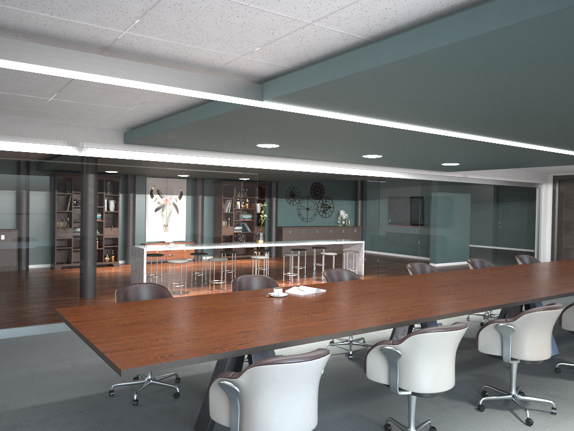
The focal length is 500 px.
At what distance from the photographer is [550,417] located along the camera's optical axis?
3298mm

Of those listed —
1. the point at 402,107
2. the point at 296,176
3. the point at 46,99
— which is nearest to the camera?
the point at 402,107

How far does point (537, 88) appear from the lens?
2.71 m

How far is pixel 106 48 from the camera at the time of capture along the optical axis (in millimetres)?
2640

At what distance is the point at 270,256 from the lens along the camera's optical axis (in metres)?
13.6

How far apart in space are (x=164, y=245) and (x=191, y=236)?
358 mm

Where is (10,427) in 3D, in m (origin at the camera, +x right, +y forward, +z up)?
(-1.67, 3.01, -1.29)

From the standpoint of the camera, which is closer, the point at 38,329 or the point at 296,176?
the point at 38,329

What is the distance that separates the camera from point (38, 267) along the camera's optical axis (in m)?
5.16

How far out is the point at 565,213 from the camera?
34.7ft

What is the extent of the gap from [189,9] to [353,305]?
213 centimetres

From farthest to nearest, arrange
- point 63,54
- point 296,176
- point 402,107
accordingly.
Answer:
point 296,176
point 402,107
point 63,54

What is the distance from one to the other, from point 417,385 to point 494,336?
1.00 m

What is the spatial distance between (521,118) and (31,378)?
165 inches

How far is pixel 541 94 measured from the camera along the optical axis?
2.83m

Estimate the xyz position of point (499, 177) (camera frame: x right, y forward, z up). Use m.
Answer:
(4.16, 9.74, 0.75)

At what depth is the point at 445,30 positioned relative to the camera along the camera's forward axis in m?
2.02

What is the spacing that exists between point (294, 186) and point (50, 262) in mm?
9502

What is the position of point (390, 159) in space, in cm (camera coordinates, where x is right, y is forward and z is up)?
(141, 675, 76)

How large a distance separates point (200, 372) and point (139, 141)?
2522mm

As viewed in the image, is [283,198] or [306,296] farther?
[283,198]

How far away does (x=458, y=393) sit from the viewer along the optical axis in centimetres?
370

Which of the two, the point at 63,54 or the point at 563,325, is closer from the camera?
the point at 63,54
